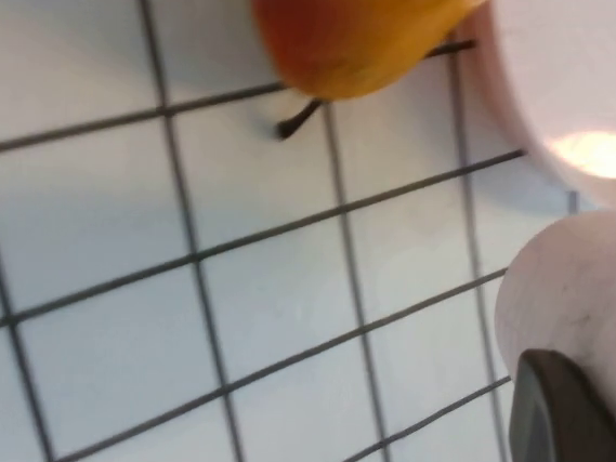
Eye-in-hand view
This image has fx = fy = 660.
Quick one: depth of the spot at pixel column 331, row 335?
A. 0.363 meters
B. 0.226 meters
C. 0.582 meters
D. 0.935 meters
B.
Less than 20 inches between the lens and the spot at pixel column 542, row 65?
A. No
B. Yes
B.
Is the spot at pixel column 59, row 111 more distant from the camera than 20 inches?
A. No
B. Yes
A.
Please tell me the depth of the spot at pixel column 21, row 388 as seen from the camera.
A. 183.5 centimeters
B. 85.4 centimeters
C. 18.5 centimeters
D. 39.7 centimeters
C.
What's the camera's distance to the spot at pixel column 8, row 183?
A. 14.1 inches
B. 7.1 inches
B.
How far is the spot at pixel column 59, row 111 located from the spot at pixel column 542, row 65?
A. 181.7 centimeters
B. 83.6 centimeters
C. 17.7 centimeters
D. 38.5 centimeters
C.
